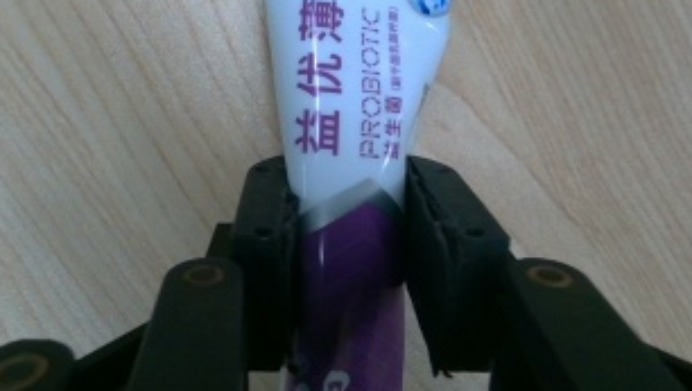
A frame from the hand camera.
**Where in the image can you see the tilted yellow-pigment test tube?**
Not found

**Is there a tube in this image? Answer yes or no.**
Yes

